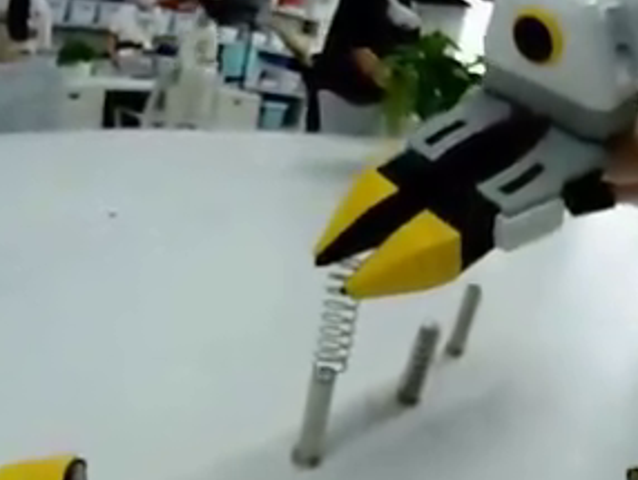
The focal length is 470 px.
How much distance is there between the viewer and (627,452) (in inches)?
9.71

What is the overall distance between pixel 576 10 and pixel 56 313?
366 millimetres

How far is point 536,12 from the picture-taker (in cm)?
17.2

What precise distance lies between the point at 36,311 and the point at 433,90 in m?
0.777

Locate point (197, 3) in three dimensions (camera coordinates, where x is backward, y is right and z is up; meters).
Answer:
(-4.661, -1.396, 2.599)

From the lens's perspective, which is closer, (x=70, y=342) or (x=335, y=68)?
(x=70, y=342)

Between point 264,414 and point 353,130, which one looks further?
point 353,130

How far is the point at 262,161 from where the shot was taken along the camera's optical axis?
93.9cm

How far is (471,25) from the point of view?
15.696 ft

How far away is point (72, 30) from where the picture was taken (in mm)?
3909

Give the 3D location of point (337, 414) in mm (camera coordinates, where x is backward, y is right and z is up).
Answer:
(-267, 10, -103)

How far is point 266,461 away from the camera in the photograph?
0.222 m

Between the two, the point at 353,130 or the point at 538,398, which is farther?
the point at 353,130

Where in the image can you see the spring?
[329, 333]

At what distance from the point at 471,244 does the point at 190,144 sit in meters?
0.941

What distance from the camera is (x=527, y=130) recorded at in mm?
215

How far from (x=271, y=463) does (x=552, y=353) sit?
274 millimetres

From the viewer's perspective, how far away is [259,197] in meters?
0.686
